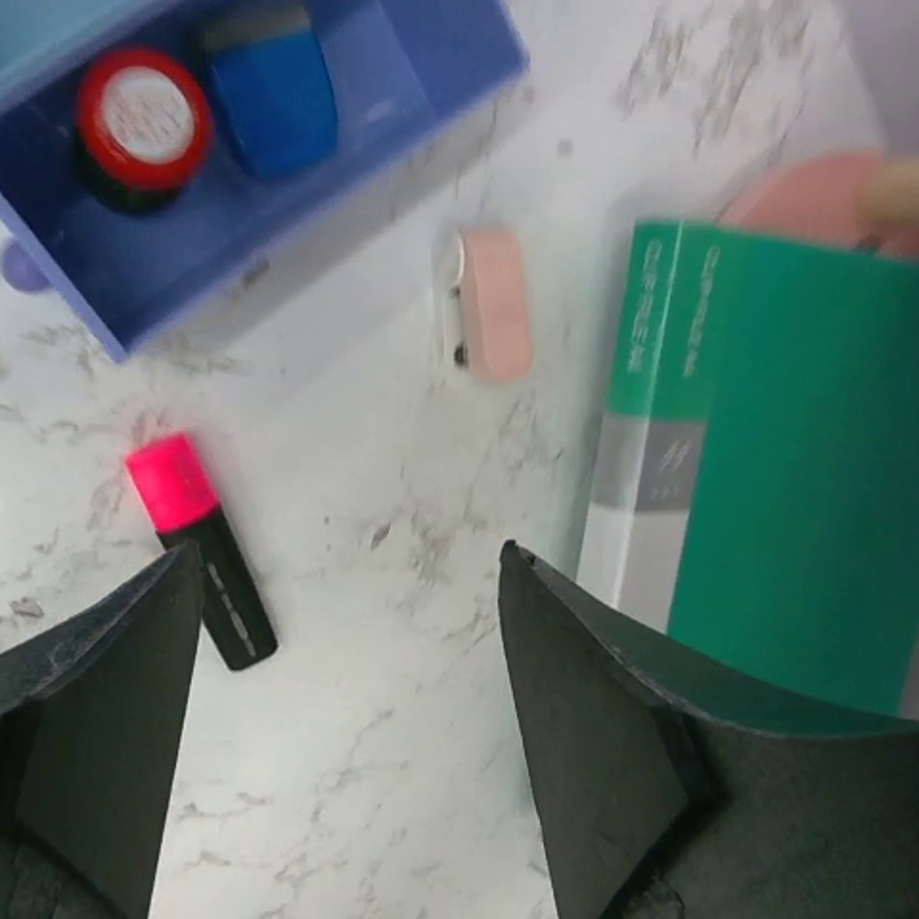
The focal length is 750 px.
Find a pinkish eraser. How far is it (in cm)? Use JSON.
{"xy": [496, 314], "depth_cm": 29.9}
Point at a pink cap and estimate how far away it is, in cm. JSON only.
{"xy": [173, 483], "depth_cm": 29.0}
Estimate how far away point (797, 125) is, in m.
0.374
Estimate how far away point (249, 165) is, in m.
0.273
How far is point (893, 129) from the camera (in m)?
0.389
